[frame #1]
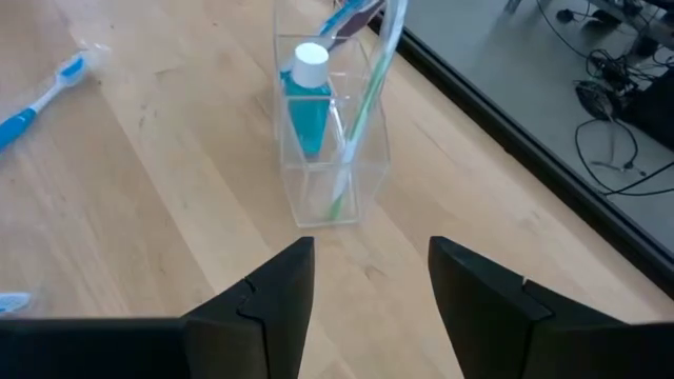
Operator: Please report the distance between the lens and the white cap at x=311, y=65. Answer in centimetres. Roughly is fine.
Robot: 22cm from the camera.
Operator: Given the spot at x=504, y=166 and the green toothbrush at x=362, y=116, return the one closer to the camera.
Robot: That's the green toothbrush at x=362, y=116.
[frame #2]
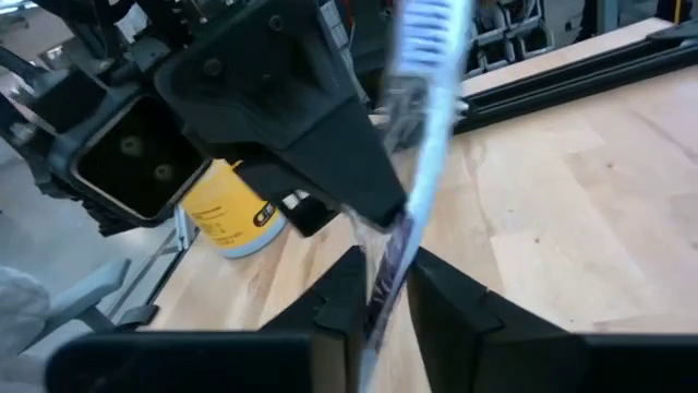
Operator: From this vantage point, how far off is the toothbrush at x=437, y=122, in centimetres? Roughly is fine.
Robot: It's roughly 9cm from the lens.
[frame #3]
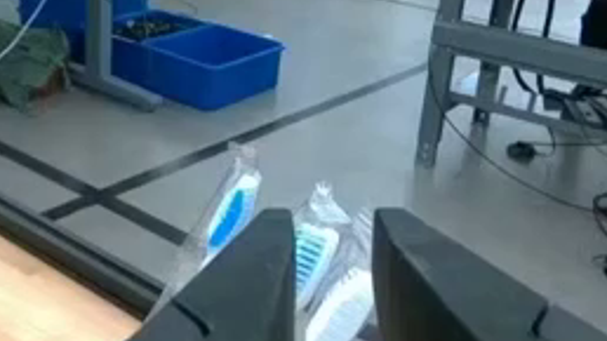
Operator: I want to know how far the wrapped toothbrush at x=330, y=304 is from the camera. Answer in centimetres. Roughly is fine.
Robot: Estimated at 25cm.
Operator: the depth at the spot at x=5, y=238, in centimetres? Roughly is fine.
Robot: The camera is 55cm from the spot at x=5, y=238.
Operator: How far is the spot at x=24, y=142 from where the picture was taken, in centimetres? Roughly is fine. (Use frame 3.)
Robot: That's 266cm.
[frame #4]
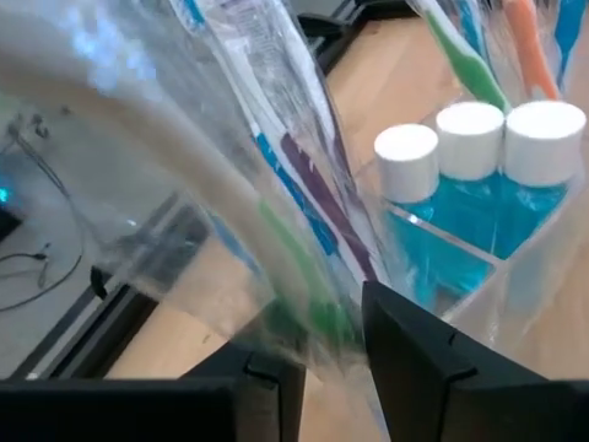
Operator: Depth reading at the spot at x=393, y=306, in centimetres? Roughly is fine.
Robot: The depth is 9cm.
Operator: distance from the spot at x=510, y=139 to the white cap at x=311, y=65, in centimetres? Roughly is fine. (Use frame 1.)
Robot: I get 22cm.
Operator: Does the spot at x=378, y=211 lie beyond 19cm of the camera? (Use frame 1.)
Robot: yes
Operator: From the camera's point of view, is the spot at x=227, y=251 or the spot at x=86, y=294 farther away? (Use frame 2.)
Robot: The spot at x=86, y=294 lies farther out.
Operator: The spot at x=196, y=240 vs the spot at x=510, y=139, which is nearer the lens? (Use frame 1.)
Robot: The spot at x=196, y=240 is nearer.
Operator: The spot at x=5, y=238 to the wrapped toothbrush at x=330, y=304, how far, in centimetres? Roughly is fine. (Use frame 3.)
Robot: Roughly 37cm in a straight line.
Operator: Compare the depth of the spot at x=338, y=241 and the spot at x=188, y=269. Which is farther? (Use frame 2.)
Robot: Farther: the spot at x=188, y=269
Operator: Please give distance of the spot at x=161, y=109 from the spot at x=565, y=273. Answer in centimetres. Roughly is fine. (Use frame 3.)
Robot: The distance is about 166cm.
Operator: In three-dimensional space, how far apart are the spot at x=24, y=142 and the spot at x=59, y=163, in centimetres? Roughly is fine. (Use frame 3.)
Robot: Straight line: 22cm.
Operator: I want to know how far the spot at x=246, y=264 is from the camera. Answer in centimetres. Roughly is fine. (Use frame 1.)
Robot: 24cm or so.
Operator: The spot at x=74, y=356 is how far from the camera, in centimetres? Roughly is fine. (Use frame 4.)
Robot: It's 21cm away.
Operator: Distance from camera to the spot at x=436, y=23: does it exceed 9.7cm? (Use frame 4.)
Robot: yes
